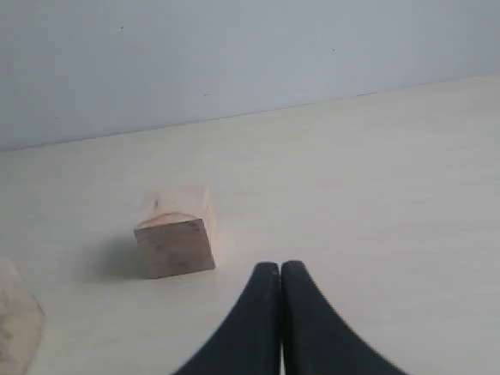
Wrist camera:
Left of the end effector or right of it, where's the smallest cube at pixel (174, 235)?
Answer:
Left, as far as I can tell.
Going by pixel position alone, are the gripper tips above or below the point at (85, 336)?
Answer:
The gripper tips appear above the point at (85, 336) in the image.
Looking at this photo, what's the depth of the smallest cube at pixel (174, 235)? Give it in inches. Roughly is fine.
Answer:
14in from the camera.
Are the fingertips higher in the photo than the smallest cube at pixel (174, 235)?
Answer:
No.
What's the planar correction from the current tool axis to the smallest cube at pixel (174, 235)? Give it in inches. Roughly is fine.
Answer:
Move 3in to the left and 4in down.
